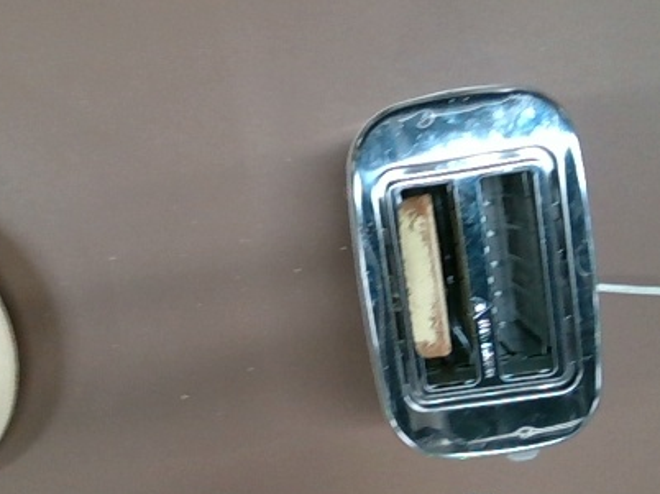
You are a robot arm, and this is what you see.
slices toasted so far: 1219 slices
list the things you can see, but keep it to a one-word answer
toaster
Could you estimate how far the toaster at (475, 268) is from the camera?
16.7 inches
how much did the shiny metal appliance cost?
can't tell from a photo
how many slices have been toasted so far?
1219 slices
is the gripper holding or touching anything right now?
no gripper is visible here, and nothing is seen being held or touched.
